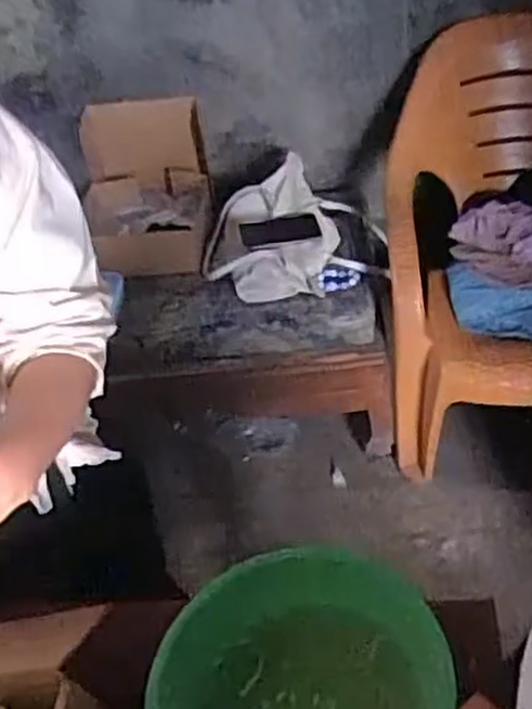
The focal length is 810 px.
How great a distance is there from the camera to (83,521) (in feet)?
5.015

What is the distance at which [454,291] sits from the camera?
1.609m

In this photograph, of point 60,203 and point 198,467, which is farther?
point 198,467

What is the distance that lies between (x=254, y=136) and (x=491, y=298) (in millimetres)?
628

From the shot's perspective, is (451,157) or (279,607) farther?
(451,157)

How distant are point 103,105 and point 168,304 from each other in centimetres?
50.7

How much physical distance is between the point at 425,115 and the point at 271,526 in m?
0.873

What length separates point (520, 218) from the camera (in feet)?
5.319

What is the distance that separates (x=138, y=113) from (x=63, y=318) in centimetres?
119.5

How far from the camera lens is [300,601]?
70.0cm

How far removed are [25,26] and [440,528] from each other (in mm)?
1264

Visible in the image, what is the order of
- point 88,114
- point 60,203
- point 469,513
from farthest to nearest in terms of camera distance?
point 88,114
point 469,513
point 60,203

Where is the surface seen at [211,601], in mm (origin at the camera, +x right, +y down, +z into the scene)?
(-44, 206, 695)

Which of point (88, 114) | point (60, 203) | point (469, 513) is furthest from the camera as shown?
point (88, 114)

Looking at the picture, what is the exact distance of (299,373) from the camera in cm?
154.5

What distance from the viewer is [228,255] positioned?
1.657 metres

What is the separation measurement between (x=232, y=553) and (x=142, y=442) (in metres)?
0.275

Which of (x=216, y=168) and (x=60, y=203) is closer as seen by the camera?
(x=60, y=203)

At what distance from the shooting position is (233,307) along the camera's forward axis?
5.124 feet

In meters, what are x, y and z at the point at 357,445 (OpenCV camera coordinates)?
(0.189, 0.185, 1.670)

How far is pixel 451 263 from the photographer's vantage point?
1.641m

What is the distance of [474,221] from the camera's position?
164.4cm

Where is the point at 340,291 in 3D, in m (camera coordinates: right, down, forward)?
(0.147, -0.125, 1.583)
